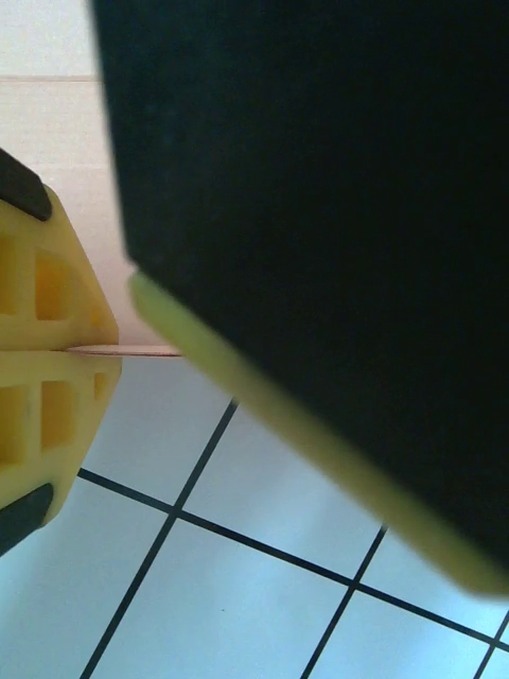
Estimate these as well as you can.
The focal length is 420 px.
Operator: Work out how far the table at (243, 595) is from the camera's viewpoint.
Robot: 195mm
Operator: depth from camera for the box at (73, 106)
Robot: 158mm
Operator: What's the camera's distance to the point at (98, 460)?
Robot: 174mm
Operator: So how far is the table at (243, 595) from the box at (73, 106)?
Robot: 222mm
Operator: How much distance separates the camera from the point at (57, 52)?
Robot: 155mm
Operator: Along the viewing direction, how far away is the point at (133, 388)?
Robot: 174mm
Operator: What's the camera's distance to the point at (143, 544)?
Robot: 182mm
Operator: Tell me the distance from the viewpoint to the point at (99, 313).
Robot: 80mm
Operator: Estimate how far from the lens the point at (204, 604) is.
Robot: 191mm
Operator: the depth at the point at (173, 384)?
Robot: 178mm
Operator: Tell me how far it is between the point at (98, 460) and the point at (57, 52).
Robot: 159mm
